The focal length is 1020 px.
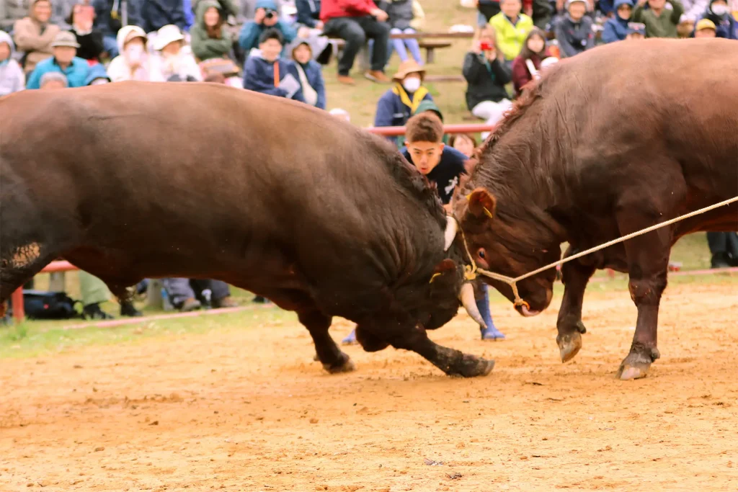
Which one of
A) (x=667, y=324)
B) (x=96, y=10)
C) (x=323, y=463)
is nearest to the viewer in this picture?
(x=323, y=463)

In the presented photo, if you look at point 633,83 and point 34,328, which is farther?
point 34,328

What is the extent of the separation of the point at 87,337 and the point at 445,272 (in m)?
3.80

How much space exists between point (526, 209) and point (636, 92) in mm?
996

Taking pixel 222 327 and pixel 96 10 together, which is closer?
pixel 222 327

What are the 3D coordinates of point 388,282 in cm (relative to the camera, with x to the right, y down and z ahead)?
(11, 22, 610)

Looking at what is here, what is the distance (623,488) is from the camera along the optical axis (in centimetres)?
377

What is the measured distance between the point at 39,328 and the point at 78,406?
3320 millimetres

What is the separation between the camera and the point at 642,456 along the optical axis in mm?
4230

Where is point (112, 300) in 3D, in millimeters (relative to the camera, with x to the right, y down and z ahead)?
(-2550, 536, 10133)

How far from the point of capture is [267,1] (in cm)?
1275

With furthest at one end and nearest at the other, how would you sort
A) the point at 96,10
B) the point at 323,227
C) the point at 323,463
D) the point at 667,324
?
1. the point at 96,10
2. the point at 667,324
3. the point at 323,227
4. the point at 323,463

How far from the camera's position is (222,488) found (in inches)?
161

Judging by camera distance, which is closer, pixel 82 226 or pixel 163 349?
pixel 82 226

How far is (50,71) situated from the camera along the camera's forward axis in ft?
34.7

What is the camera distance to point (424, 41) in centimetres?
1716

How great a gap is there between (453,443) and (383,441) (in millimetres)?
340

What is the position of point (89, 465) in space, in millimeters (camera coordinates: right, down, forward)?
(-1268, 996, 4625)

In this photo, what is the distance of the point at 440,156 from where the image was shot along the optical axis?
732cm

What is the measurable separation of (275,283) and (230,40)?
7.46 m

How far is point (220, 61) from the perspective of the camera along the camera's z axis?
38.5 feet

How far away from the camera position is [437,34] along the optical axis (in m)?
16.5

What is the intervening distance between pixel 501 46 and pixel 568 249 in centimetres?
786
